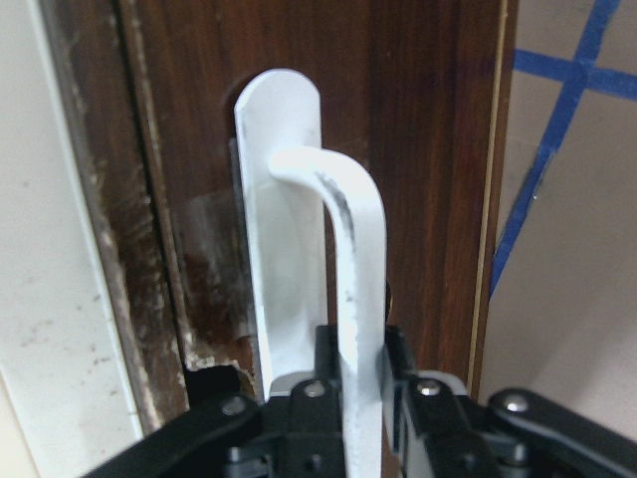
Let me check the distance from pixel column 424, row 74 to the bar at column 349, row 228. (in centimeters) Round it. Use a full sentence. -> In the real scene, pixel column 424, row 74 and the bar at column 349, row 228 are separated by 10 centimeters, point to point.
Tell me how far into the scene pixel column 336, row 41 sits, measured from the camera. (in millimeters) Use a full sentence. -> From where the picture was taken, pixel column 336, row 41 is about 149 millimeters away.
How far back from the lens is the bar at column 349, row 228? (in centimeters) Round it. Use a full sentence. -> The camera sees the bar at column 349, row 228 at a depth of 12 centimeters.
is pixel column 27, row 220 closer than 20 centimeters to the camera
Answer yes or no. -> Yes.
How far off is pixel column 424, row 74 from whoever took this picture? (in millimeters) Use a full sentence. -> Looking through the camera, pixel column 424, row 74 is about 187 millimeters away.
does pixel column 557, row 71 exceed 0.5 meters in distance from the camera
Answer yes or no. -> No.
